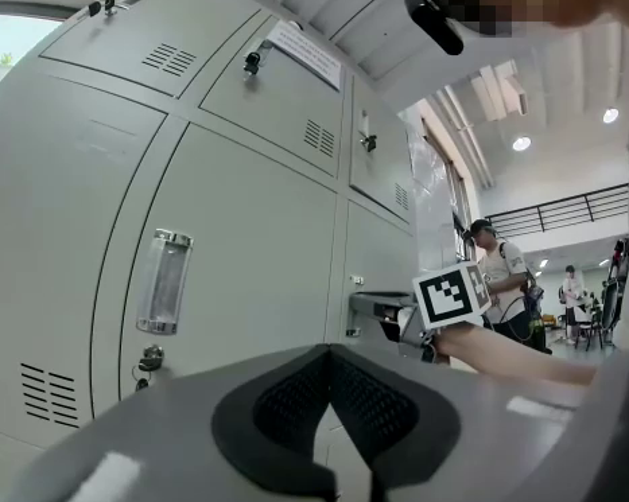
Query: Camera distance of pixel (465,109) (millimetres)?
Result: The depth is 3424 millimetres.
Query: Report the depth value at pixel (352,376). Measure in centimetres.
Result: 7.9 centimetres, roughly.
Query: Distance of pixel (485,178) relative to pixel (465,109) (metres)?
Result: Straight line: 2.592 metres.
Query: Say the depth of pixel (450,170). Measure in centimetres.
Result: Pixel (450,170) sits about 465.5 centimetres away.
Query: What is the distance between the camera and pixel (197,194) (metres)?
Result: Maybe 0.222 metres.
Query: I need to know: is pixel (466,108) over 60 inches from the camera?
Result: Yes.
